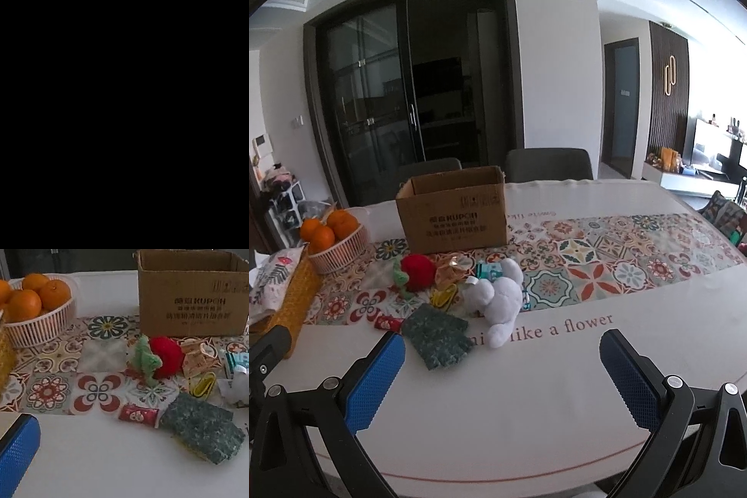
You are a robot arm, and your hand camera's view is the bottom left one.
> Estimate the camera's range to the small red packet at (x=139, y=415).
about 0.385 m
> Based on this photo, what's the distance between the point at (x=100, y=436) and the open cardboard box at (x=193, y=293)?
about 0.306 m
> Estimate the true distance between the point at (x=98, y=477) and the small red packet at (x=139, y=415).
about 0.112 m
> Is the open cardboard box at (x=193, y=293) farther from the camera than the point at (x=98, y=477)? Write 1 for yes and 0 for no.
1
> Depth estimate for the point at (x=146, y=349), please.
about 0.426 m
